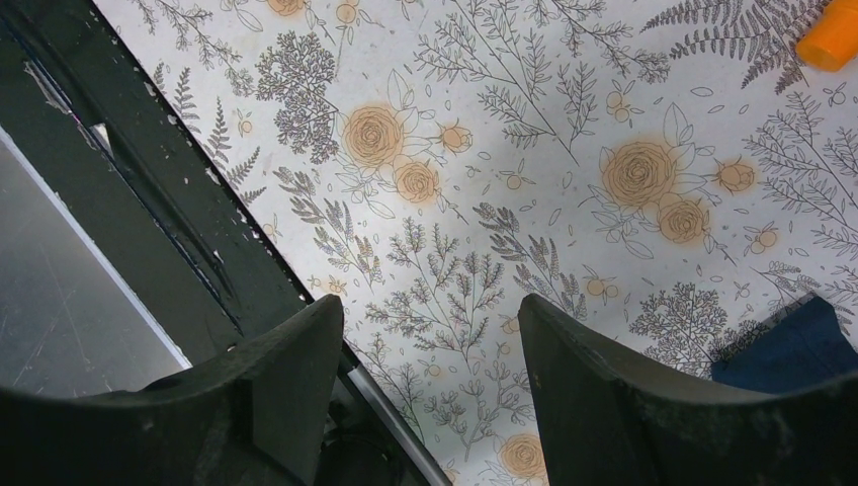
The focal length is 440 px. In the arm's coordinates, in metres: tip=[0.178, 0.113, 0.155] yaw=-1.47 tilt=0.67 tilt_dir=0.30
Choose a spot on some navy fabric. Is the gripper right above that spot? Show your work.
Navy fabric: at (799, 354)
Going straight down, the gripper lands at: (468, 225)
Offset right in the picture ≈ 0.207 m
Offset up in the picture ≈ -0.073 m
Picture right, in the arm's axes = (cos(yaw), sin(yaw)) = (cos(-1.47), sin(-1.47)) = (0.101, -0.995)
Picture up, in the arm's axes = (-sin(yaw), cos(yaw)) = (0.995, 0.101)
Move = offset right * picture right + offset up * picture up = 0.207 * (0.101, -0.995) + (-0.073) * (0.995, 0.101) = (-0.052, -0.213) m
New position = tip + move = (0.178, 0.113) + (-0.052, -0.213) = (0.126, -0.100) m
Length of the move = sqrt((-0.052)^2 + (-0.213)^2) = 0.219 m
Lined up (within 0.02 m)? 0.219 >= 0.02, so no
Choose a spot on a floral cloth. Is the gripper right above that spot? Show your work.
Floral cloth: at (478, 152)
Going straight down, the gripper lands at: (468, 225)
Offset right in the picture ≈ 0.006 m
Offset up in the picture ≈ 0.049 m
Picture right, in the arm's axes = (cos(yaw), sin(yaw)) = (cos(-1.47), sin(-1.47)) = (0.101, -0.995)
Picture up, in the arm's axes = (-sin(yaw), cos(yaw)) = (0.995, 0.101)
Move = offset right * picture right + offset up * picture up = 0.006 * (0.101, -0.995) + 0.049 * (0.995, 0.101) = (0.049, -0.001) m
New position = tip + move = (0.178, 0.113) + (0.049, -0.001) = (0.227, 0.112) m
Length of the move = sqrt(0.049^2 + (-0.001)^2) = 0.049 m
Lined up (within 0.02 m)? 0.049 >= 0.02, so no
